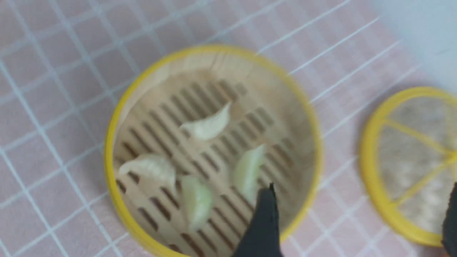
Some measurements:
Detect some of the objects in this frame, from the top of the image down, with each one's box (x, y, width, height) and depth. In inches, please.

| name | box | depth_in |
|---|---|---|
| yellow bamboo steamer basket | [104, 45, 218, 212] | 15.0 |
| yellow round steamer lid | [360, 87, 97, 159] | 16.4 |
| white dumpling | [180, 102, 52, 39] | 13.7 |
| white dumpling | [232, 144, 35, 59] | 13.2 |
| white dumpling | [119, 153, 57, 40] | 12.4 |
| white dumpling | [181, 175, 32, 56] | 12.5 |

